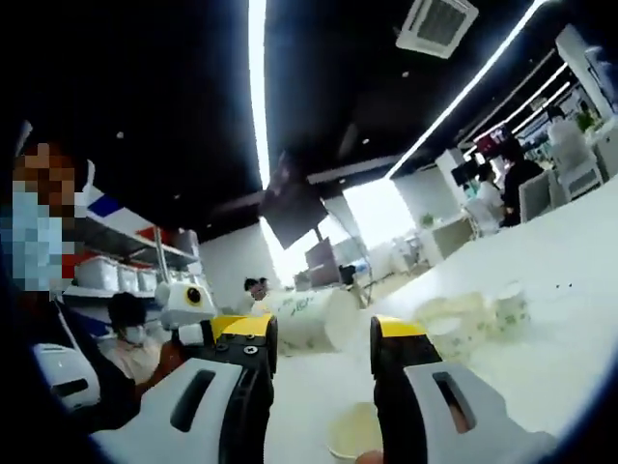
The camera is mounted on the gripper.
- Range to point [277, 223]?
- 122.7 centimeters.
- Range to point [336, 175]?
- 467.2 centimeters.
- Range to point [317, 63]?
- 178.0 centimeters.
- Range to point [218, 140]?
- 231.0 centimeters.
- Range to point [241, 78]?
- 161.6 centimeters.
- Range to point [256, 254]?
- 472.3 centimeters.
